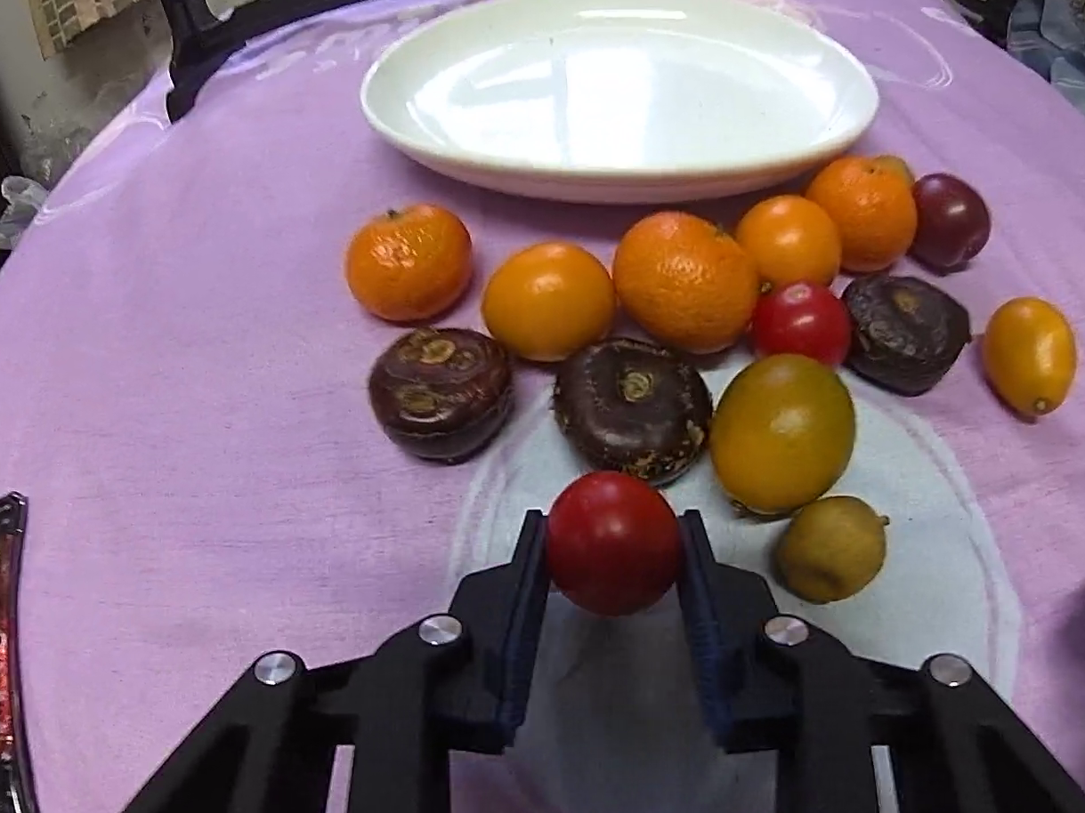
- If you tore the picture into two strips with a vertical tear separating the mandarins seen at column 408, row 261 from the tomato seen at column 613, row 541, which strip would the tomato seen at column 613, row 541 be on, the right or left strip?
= right
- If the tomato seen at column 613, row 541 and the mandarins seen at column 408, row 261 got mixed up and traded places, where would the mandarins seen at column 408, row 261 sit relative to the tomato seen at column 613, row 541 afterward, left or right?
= right
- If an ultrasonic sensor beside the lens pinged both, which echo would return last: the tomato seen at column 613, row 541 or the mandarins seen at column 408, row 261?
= the mandarins
